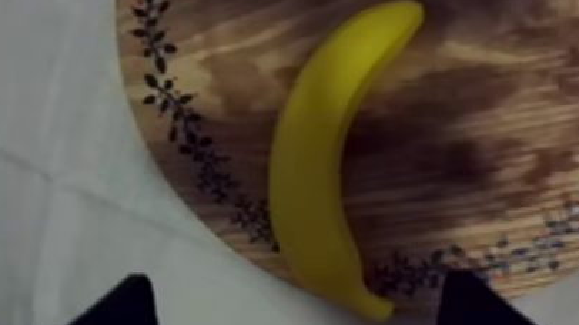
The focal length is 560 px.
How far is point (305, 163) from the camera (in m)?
0.24
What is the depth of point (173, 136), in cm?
27.9
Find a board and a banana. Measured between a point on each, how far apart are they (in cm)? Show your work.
Board: at (539, 87), depth: about 24.7 cm
Banana: at (324, 157), depth: about 23.9 cm
Gap across the image: about 10.8 cm
Depth gap = 24.7 - 23.9 = 0.8 cm
Distance = sqrt(gap across the image^2 + depth gap^2) = sqrt(10.8^2 + 0.8^2) = 10.8 cm
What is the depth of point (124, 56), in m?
0.28
